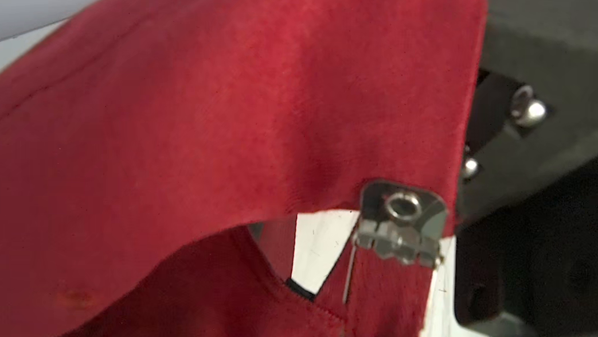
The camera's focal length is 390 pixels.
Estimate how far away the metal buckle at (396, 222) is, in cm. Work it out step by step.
Physical span ≈ 1.6 cm
Edges: (359, 216), (444, 231)
Apparent span = √((444 − 359)² + (231 − 216)²) = 86 px
Distance = focal length × physical span / apparent span = 390 × 1.6 / 86 = 7.3 cm
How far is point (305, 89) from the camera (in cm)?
6.6
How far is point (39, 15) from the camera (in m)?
0.55
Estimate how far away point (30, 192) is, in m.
0.07
